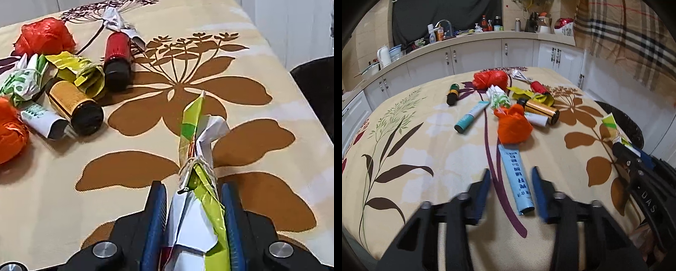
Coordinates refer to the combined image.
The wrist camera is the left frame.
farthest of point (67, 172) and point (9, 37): point (9, 37)
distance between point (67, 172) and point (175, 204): 96 mm
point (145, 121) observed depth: 209 mm
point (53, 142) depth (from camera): 208 mm
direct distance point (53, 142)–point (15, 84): 65 mm
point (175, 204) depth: 111 mm
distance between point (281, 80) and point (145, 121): 106 mm
